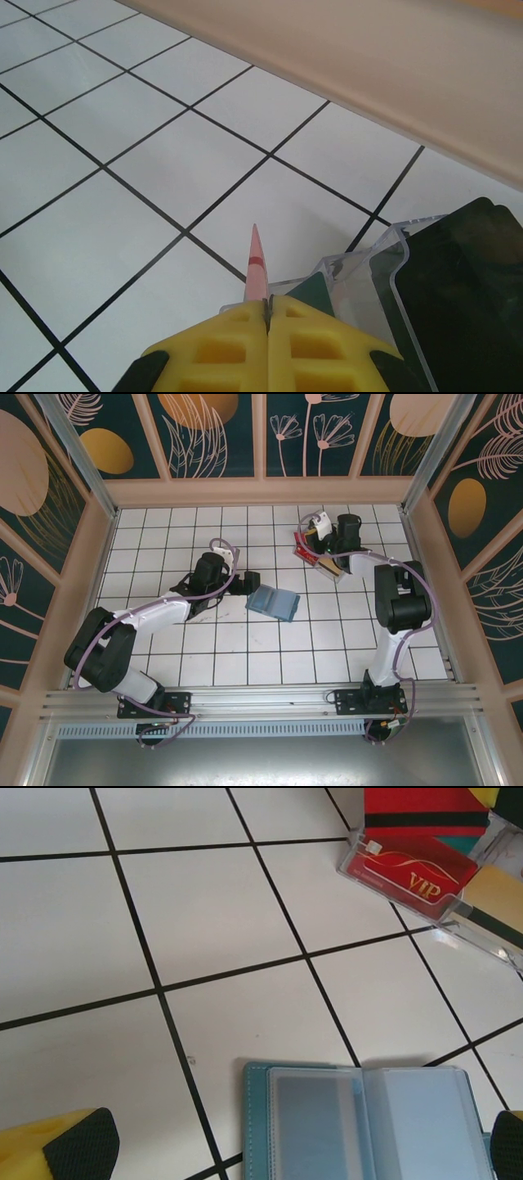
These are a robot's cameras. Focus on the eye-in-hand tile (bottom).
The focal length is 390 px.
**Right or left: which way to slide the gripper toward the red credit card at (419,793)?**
right

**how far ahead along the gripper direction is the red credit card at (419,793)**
about 22.8 centimetres

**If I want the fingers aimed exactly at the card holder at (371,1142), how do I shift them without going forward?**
right by 3.9 centimetres, down by 10.3 centimetres

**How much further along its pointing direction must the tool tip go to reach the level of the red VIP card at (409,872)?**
about 25.1 centimetres

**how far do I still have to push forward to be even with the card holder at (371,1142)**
about 8.9 centimetres

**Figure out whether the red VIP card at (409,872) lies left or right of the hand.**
right

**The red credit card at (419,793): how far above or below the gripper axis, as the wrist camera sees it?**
up by 7.3 centimetres

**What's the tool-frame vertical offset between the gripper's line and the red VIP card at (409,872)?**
up by 1.7 centimetres

